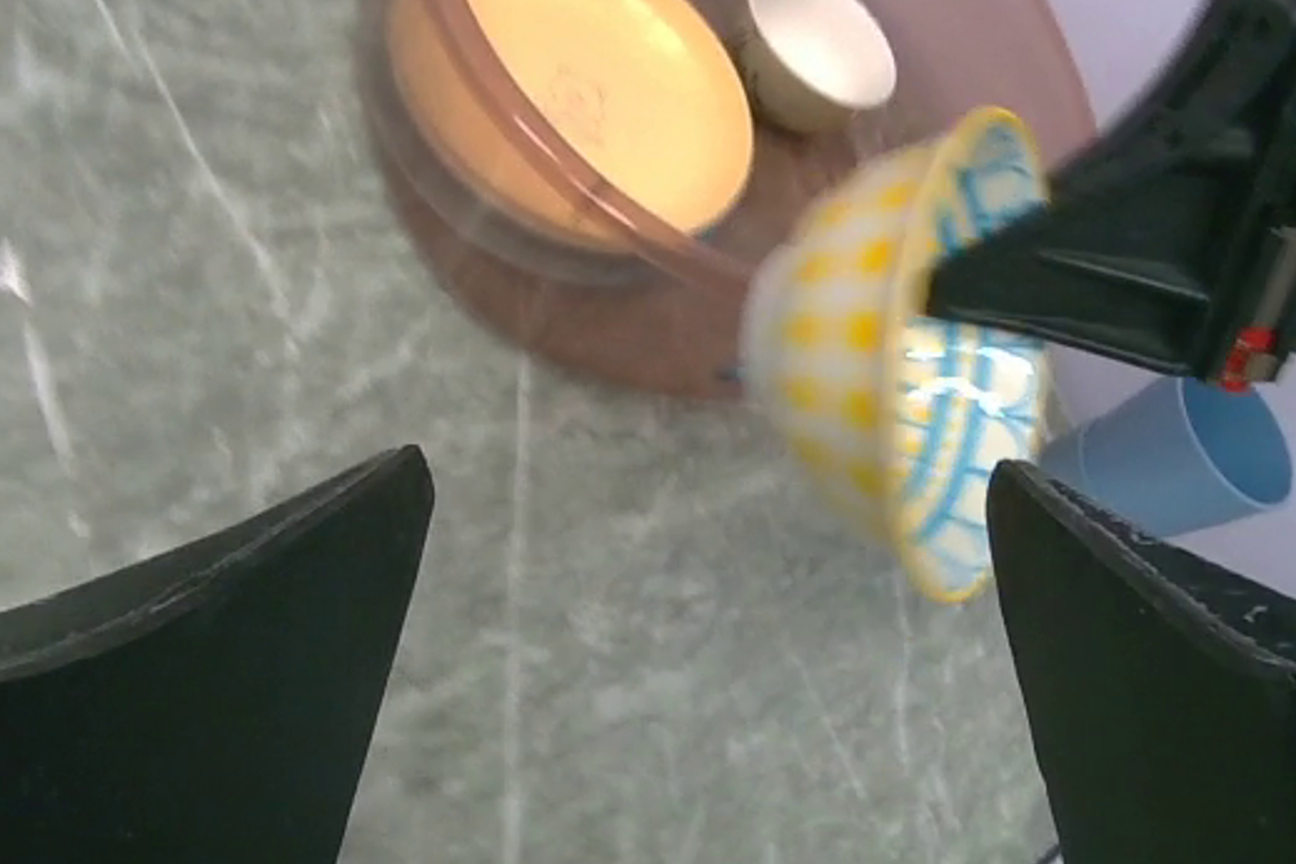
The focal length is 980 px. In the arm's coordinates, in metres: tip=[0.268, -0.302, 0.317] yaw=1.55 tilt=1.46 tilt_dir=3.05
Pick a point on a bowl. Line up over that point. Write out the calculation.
Bowl: pixel (887, 468)
Where the gripper would land: (280, 761)
Error right in the image ≈ 0.057 m
Error up in the image ≈ 0.027 m
Image right, in the arm's axes = (cos(yaw), sin(yaw)) = (cos(1.55), sin(1.55)) = (0.021, 1.000)
Image up, in the arm's axes = (-sin(yaw), cos(yaw)) = (-1.000, 0.021)
Move = error right × image right + error up × image up = 0.057 × (0.021, 1.000) + 0.027 × (-1.000, 0.021) = (-0.026, 0.058) m
New position = tip + move = (0.268, -0.302) + (-0.026, 0.058) = (0.242, -0.244) m
Distance to move = √((-0.026)² + 0.058²) = 0.064 m
Already lined up (within 0.02 m)? 0.064 ≥ 0.02, so no
